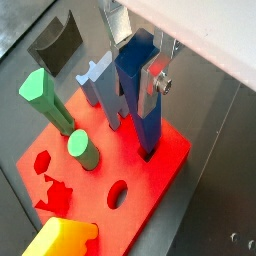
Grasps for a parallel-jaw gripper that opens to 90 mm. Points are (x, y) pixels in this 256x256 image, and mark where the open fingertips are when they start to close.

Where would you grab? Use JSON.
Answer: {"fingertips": [[31, 119], [62, 81]]}

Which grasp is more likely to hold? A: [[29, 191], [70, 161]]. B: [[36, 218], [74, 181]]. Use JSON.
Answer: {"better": "B", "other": "slips"}

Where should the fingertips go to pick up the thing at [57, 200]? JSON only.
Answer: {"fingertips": [[33, 215], [76, 180]]}

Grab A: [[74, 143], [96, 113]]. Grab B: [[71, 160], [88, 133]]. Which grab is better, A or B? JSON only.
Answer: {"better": "B", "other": "slips"}

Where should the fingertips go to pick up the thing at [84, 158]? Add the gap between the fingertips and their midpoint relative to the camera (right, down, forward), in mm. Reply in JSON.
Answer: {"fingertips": [[74, 169], [97, 136]], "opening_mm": 54, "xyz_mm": [-62, 29, 254]}

